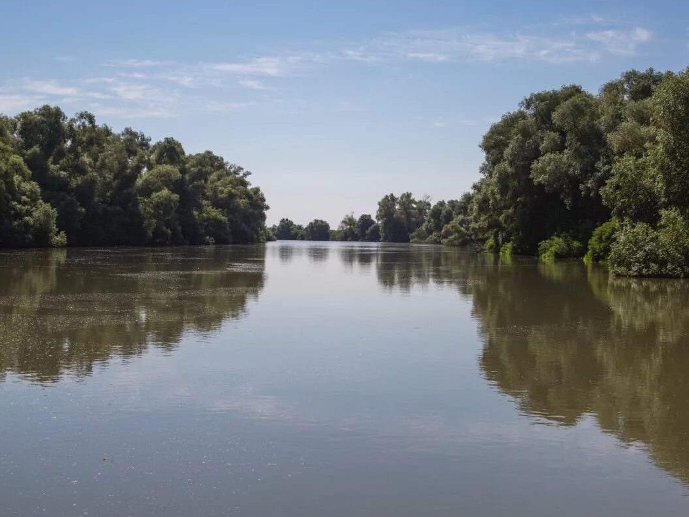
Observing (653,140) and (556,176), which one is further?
(556,176)

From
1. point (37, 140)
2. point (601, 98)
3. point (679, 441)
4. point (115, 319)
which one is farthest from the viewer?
point (37, 140)

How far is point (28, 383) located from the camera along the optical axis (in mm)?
10617

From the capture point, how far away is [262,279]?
33807 millimetres

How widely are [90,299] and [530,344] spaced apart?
43.6ft

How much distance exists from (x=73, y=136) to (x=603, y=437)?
252ft

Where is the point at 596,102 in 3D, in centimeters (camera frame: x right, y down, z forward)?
(1813, -1118, 5237)

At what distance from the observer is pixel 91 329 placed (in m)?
15.8

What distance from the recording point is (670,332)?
16347 millimetres

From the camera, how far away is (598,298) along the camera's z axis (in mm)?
24497

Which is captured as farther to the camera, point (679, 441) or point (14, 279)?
point (14, 279)

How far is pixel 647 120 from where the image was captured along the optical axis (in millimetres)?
43466

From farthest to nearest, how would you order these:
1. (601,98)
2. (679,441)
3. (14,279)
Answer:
(601,98) > (14,279) > (679,441)

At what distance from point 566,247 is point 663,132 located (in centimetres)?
2232

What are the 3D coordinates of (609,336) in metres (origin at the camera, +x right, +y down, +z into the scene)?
(5.74, 1.68, 15.85)

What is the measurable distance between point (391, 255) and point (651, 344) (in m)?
54.3

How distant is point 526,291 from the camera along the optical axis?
1057 inches

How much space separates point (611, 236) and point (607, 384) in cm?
3892

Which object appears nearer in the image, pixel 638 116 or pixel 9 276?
pixel 9 276

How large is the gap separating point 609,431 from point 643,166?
30479 millimetres

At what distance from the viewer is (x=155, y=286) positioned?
27469 millimetres

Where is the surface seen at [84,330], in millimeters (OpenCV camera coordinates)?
(-5429, 1501, 15671)

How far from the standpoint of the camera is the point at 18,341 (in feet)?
46.0
